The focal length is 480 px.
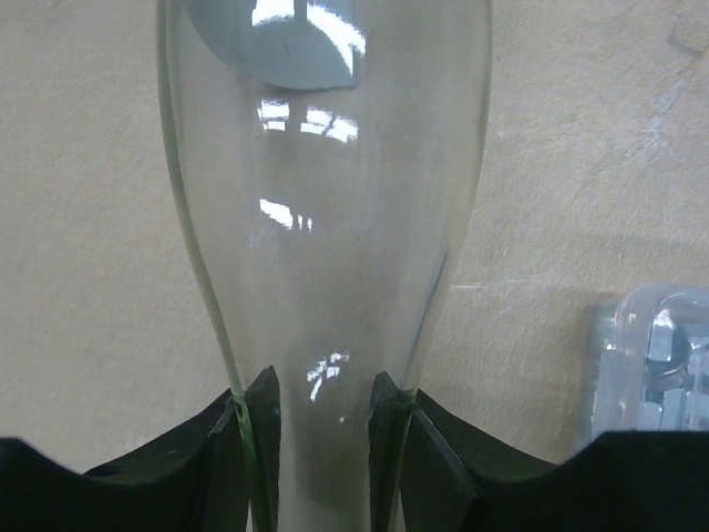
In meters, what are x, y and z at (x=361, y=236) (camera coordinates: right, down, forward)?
(0.002, -0.010, 0.166)

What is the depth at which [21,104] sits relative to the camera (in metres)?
0.18

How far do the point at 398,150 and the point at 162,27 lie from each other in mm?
101

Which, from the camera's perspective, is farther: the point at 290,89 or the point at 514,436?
the point at 290,89

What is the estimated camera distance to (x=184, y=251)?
169 mm

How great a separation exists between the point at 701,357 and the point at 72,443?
0.679 ft

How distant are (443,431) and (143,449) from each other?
5.7 cm

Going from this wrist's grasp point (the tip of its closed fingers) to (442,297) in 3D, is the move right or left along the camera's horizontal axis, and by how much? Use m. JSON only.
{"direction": "right", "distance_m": 0.038}

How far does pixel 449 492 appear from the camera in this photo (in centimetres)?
8.0

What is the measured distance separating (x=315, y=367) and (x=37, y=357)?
103 millimetres

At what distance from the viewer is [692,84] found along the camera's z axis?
159mm

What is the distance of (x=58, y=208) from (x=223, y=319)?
3.00 inches

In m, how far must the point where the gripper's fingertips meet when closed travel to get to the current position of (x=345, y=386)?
0.02

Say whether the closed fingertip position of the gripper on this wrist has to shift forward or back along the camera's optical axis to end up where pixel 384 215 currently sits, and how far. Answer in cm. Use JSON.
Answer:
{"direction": "forward", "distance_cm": 2.0}

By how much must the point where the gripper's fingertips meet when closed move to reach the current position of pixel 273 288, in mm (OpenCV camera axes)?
(-20, -30, 25)

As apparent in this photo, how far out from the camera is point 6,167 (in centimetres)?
17.7

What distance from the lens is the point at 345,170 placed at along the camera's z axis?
6.62 inches

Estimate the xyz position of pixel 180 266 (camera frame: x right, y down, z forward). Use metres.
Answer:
(-0.062, 0.000, 0.168)

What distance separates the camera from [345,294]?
0.17 metres

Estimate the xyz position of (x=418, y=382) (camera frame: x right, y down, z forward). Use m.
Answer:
(0.021, 0.038, 0.158)

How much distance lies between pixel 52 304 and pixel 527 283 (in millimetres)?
168

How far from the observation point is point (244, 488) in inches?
4.53

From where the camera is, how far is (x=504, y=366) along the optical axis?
0.16 meters
